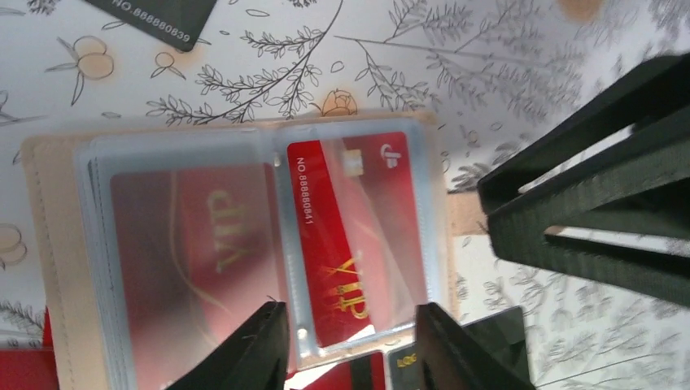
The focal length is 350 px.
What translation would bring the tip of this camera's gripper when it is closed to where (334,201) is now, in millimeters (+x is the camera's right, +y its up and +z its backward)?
(-7, 31, -51)

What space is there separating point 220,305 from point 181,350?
0.060 feet

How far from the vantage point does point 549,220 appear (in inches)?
3.99

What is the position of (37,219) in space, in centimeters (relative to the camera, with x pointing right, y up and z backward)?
(-10.5, -0.9, -11.9)

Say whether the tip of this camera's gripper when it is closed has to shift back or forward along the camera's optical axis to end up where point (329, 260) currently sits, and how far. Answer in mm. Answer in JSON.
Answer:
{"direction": "forward", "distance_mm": 50}

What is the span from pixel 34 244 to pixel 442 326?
0.441 ft

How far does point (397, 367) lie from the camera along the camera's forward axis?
167 millimetres

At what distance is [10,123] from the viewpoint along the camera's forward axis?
116 millimetres

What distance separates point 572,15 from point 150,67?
0.749 ft

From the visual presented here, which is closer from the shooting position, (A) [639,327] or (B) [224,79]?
(B) [224,79]

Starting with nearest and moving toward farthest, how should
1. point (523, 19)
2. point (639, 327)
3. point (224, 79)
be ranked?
point (224, 79), point (523, 19), point (639, 327)

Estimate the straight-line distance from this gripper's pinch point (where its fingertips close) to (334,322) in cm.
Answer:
5.6

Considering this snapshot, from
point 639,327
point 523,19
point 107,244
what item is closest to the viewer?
point 107,244

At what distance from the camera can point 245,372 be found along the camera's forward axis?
6.3cm

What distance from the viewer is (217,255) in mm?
127

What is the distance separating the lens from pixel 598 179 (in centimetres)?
9.2

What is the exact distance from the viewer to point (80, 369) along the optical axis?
0.116 metres

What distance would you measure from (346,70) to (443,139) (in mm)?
59

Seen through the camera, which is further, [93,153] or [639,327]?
[639,327]

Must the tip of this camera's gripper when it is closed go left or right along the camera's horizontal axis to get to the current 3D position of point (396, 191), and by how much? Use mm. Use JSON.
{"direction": "right", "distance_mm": 20}

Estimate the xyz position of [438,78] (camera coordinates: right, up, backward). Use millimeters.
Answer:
(46, 57, -174)

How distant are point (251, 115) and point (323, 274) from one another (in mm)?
71

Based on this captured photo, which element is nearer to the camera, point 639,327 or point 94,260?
point 94,260

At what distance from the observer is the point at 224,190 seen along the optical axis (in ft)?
0.424

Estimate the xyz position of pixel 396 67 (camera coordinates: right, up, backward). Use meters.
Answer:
(0.024, 0.060, -0.166)

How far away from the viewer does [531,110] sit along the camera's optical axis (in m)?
0.196

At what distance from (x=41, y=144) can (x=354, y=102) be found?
0.118 metres
